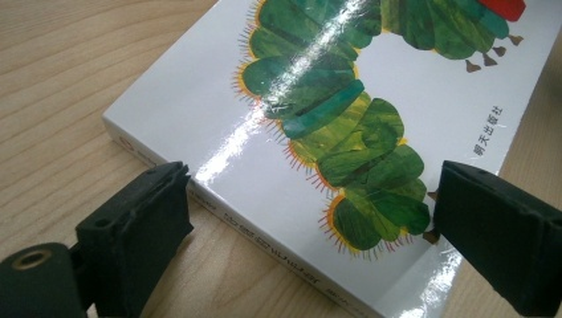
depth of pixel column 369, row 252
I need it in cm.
8.6
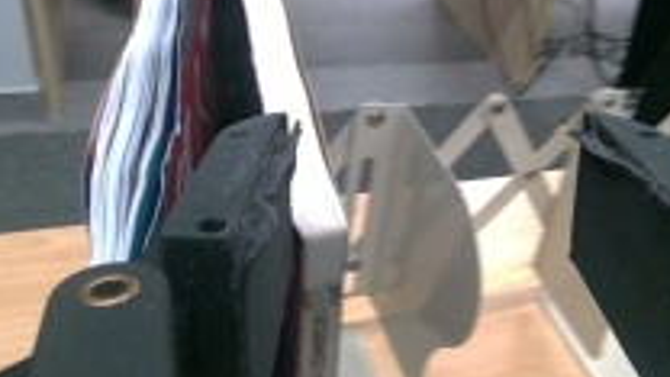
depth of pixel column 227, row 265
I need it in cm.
7.2
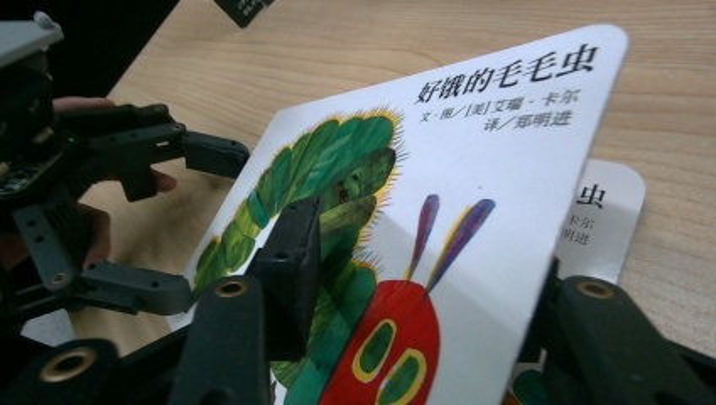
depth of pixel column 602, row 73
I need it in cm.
8.0
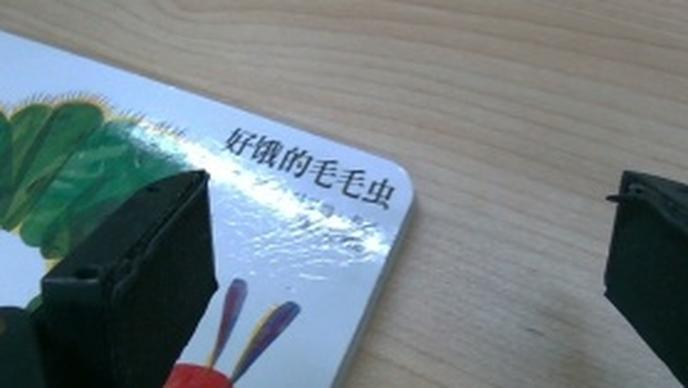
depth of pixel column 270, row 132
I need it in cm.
15.3
